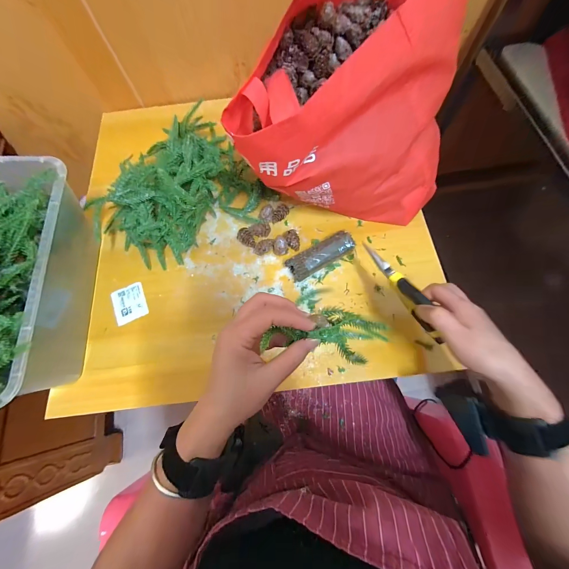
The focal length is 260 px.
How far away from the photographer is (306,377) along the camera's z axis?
0.358 meters

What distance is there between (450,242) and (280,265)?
1.683 ft

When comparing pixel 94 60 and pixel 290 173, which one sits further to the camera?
pixel 94 60

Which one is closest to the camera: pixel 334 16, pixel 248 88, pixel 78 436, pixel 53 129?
pixel 248 88

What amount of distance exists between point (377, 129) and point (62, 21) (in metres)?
0.566

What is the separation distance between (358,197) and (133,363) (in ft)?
1.350

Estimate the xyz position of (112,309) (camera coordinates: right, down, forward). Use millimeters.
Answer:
(-271, 39, 404)

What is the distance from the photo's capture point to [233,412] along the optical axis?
19.9 cm

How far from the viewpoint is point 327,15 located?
0.364 meters

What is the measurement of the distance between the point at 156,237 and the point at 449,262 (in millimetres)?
699

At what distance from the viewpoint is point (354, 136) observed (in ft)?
1.051

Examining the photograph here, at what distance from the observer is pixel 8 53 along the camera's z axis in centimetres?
46.8

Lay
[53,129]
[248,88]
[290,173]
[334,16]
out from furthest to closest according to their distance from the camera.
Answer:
[53,129] → [334,16] → [290,173] → [248,88]

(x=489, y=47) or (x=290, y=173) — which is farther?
(x=489, y=47)

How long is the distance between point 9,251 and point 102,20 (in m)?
0.434

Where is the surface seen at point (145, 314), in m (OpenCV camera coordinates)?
(-0.217, 0.047, 0.403)

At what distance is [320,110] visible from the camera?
0.828 ft

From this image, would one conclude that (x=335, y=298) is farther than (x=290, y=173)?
Yes

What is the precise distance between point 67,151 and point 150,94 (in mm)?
275

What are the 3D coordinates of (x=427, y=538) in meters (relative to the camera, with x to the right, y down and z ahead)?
(0.105, 0.187, 0.190)

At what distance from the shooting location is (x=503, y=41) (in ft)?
1.673

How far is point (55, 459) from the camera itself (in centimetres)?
58.8

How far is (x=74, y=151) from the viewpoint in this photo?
630 mm
